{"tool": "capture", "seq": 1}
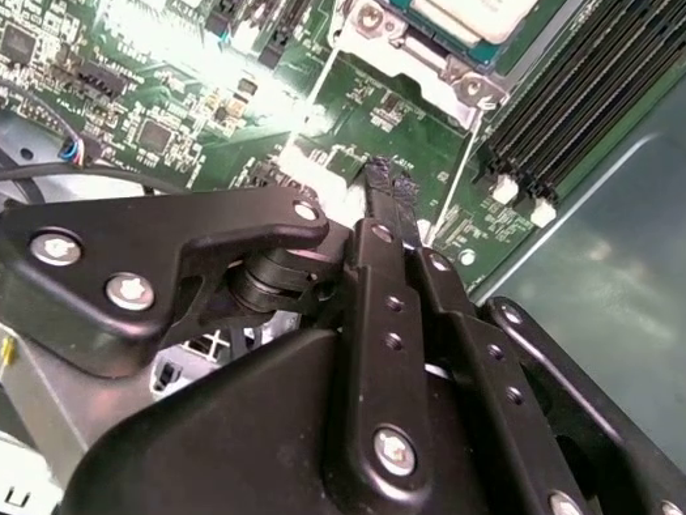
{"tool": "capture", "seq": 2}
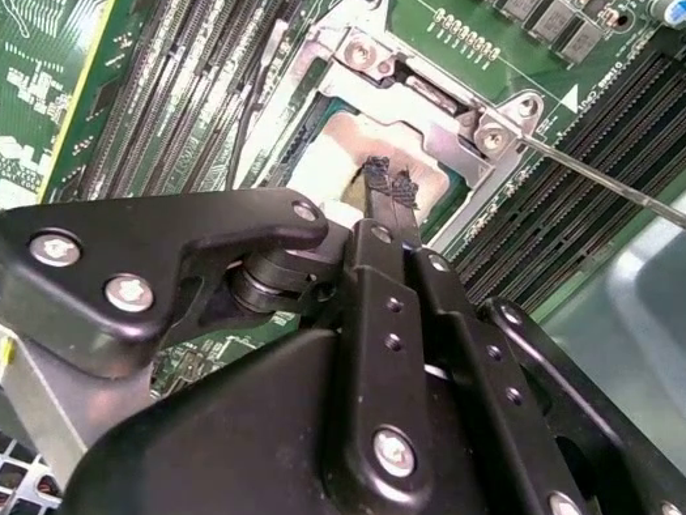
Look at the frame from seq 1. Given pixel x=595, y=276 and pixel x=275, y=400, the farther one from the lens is pixel x=595, y=276.
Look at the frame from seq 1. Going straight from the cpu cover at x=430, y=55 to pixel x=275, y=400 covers 15.3 cm.
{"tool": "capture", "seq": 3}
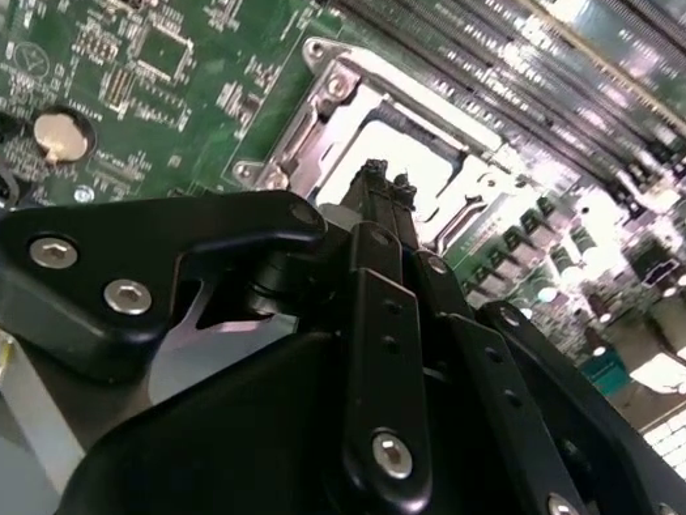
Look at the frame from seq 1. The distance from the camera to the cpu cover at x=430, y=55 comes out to 18.5 cm.
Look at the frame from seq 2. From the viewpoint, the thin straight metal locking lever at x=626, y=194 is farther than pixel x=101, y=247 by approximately 3.8 cm.
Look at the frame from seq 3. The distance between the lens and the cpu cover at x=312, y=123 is 18.6 cm.
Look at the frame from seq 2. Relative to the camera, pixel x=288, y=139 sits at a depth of 15.4 cm.
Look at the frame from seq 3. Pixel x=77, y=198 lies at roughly 21.1 cm from the camera.
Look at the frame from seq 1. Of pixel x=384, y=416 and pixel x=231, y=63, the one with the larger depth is pixel x=231, y=63.
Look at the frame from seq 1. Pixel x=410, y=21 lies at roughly 18.0 cm from the camera.
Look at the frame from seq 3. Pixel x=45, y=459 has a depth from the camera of 7.0 cm.
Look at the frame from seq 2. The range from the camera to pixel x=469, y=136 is 15.5 cm.
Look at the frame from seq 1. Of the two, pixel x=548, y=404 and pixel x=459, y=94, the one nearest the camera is pixel x=548, y=404.
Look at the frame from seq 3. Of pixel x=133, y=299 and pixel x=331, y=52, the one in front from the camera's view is pixel x=133, y=299.
